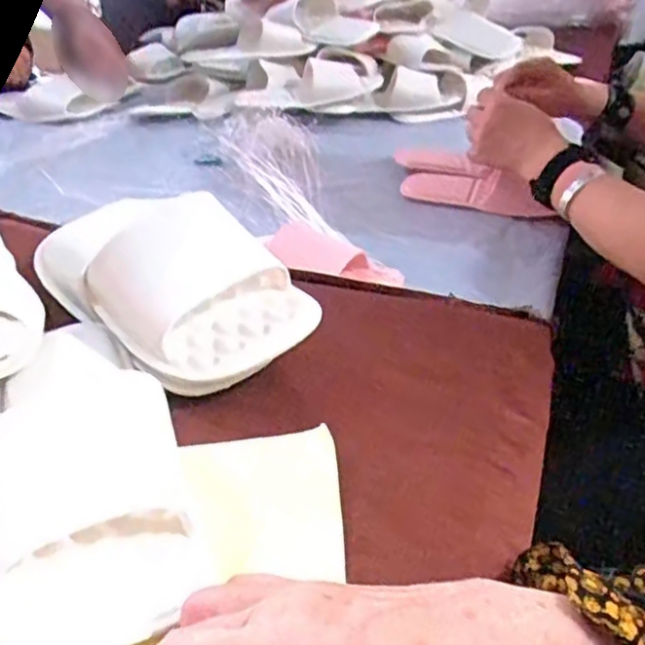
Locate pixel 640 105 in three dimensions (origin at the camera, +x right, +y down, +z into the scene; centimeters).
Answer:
(41.4, -28.2, 86.1)

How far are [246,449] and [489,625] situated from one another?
0.158 metres

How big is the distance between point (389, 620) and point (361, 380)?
0.582ft

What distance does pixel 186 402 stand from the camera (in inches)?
15.19

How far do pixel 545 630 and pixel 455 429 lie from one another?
15.0 cm

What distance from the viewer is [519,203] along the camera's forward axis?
30.50 inches

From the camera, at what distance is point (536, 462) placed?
358 millimetres

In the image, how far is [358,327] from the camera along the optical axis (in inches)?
16.37

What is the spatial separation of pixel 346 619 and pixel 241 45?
3.902ft

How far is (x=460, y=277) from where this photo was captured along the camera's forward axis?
716 millimetres

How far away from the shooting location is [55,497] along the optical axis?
31.4 centimetres

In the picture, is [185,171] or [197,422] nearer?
[197,422]

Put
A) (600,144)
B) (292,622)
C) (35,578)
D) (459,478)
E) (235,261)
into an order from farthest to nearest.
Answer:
(600,144) → (235,261) → (459,478) → (35,578) → (292,622)

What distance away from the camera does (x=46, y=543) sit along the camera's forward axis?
0.299m

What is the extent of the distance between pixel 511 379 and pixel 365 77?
860 millimetres

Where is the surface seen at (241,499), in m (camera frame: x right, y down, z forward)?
(-0.040, 0.086, 0.322)

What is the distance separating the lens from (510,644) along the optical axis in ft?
0.731

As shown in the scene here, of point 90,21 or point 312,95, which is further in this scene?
point 90,21

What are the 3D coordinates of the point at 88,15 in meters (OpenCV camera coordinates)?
(-0.478, -0.627, 1.351)

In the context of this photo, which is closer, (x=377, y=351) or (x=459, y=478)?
(x=459, y=478)

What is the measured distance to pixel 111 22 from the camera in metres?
2.040

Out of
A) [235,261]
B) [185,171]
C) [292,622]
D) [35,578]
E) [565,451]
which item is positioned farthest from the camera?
[185,171]

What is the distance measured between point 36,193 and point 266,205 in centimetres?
33.4
